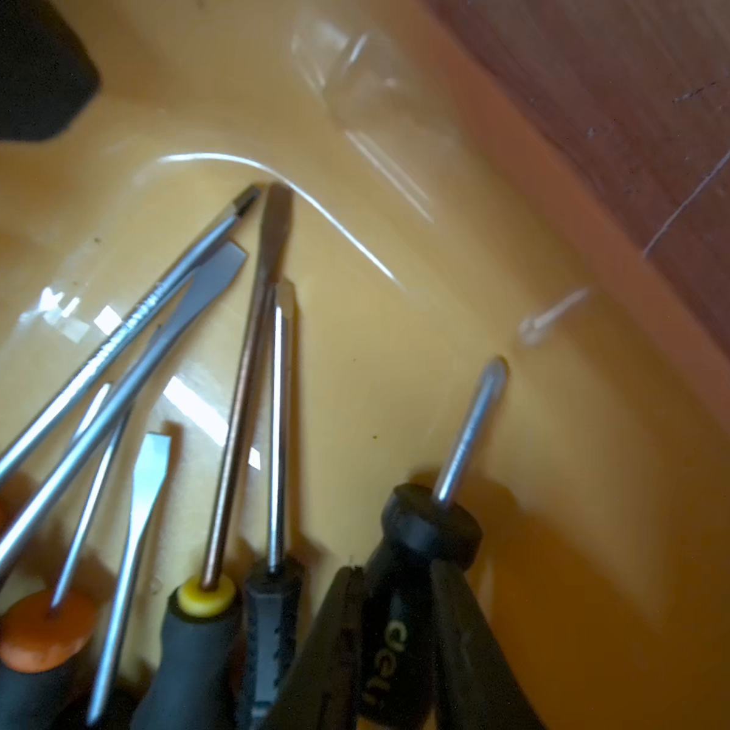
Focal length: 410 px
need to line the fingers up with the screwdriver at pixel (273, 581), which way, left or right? The answer is left.
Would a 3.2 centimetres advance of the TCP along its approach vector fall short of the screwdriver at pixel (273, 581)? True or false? false
